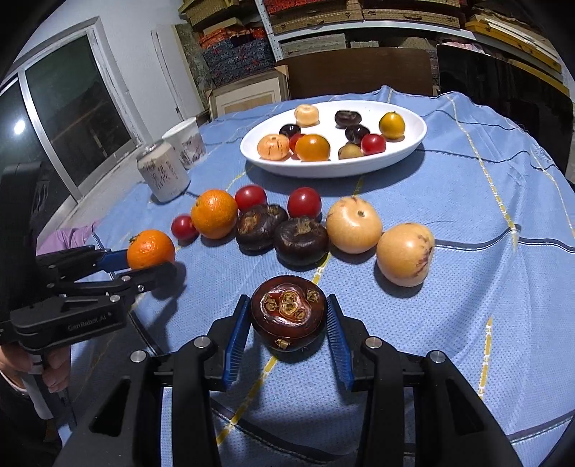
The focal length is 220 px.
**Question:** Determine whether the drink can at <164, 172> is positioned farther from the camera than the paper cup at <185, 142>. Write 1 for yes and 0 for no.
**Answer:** 0

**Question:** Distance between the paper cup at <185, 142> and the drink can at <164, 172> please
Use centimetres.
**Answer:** 9.6 centimetres

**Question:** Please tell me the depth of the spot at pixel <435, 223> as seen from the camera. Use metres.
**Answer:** 0.157 metres

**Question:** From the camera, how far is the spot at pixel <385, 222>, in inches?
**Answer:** 6.8 inches

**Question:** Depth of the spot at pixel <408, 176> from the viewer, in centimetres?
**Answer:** 20.4 centimetres

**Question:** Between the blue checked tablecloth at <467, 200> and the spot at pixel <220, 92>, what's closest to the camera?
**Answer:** The blue checked tablecloth at <467, 200>

